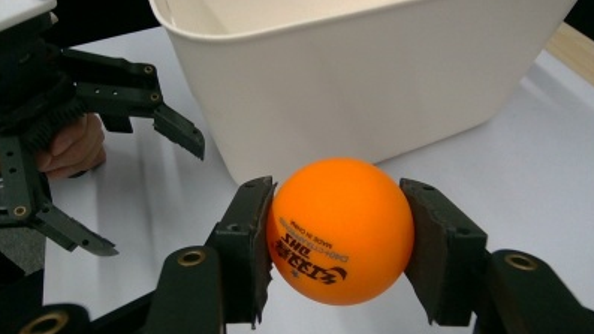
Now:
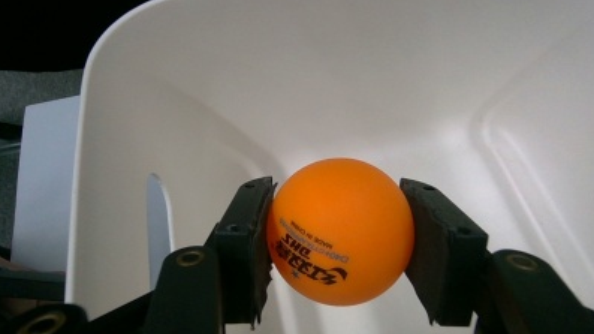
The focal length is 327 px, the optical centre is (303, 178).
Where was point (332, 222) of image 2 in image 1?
moved
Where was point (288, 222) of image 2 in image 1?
moved
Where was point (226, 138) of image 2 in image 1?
[209, 24]
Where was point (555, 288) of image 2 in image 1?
on the gripper
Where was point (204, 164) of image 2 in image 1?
[196, 32]
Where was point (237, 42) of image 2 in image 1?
out of view
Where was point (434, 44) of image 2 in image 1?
out of view
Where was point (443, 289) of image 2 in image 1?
on the gripper
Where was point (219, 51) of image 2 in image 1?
out of view
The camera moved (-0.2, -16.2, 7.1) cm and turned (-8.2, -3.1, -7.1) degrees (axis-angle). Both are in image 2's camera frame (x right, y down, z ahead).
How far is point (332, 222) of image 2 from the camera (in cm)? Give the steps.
Same point in image 1: it moved, so can't triangulate
Depth by eye ≈ 6.2 cm
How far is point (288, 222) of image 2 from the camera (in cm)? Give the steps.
Same point in image 1: it moved, so can't triangulate
Depth by eye ≈ 6.6 cm
